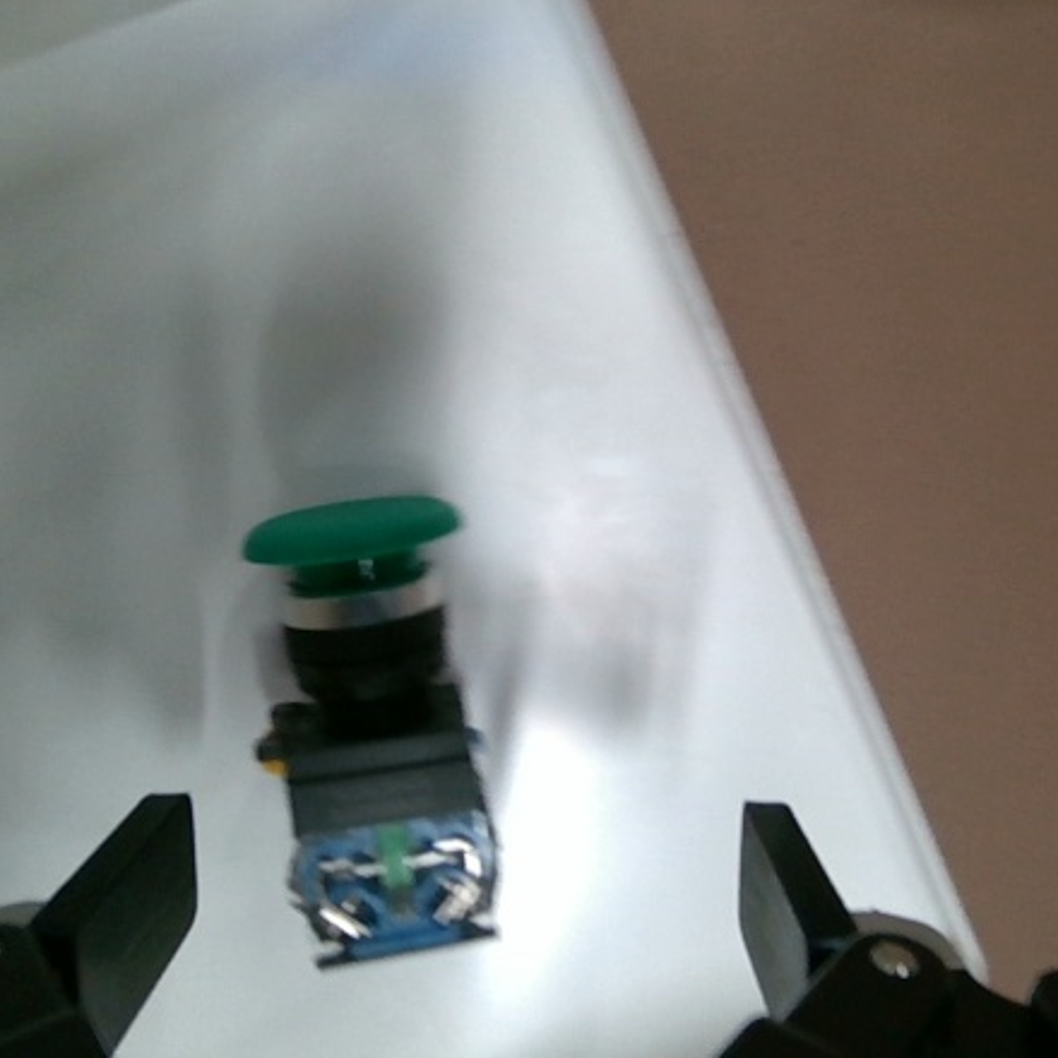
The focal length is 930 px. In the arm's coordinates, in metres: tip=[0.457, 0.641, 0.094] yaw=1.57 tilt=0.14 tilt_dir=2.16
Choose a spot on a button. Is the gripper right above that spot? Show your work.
Button: pixel (361, 688)
Spot straight below the gripper: (473, 803)
Error right in the image ≈ -0.020 m
Error up in the image ≈ 0.020 m
Image right, in the arm's axes = (cos(yaw), sin(yaw)) = (cos(1.57), sin(1.57)) = (0.001, 1.000)
Image up, in the arm's axes = (-sin(yaw), cos(yaw)) = (-1.000, 0.001)
Move = error right × image right + error up × image up = -0.020 × (0.001, 1.000) + 0.020 × (-1.000, 0.001) = (-0.020, -0.020) m
Goal = tip + move = (0.457, 0.641) + (-0.020, -0.020) = (0.437, 0.621) m
Length of the move = √((-0.020)² + (-0.020)²) = 0.028 m
Lined up (within 0.02 m)? 0.028 ≥ 0.02, so no
